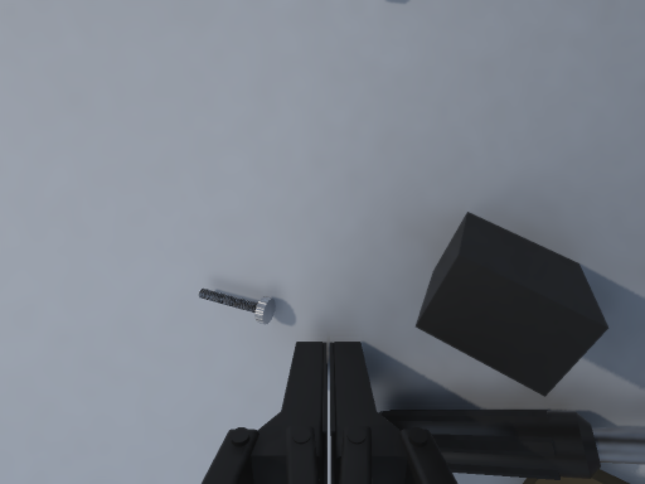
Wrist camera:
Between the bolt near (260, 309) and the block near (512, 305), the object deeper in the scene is the bolt.
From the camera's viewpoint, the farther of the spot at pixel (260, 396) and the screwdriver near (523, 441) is the spot at pixel (260, 396).
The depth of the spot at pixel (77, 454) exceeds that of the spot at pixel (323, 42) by 14.5 cm.
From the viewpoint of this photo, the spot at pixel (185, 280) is 15.9 cm away.
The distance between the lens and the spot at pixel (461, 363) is 12.5 cm.
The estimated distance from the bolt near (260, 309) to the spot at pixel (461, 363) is 6.8 cm.
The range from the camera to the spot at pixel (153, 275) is 16.5 cm.
